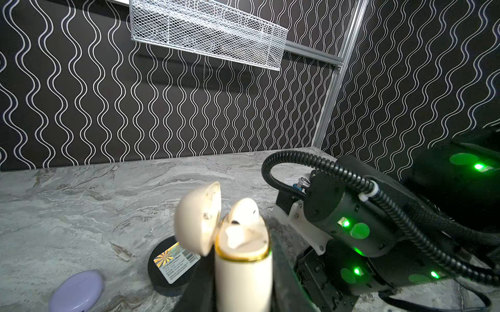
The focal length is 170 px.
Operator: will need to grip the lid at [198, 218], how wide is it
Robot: 1.9 cm
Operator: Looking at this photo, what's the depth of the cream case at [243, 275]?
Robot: 5.9 cm
